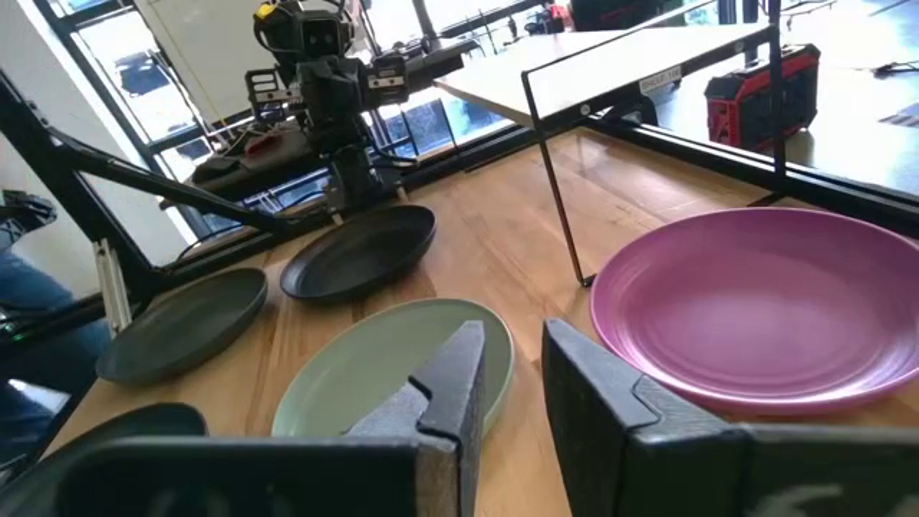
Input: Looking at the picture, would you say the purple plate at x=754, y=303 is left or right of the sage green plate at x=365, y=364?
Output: right
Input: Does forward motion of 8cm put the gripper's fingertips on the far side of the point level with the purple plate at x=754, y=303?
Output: no
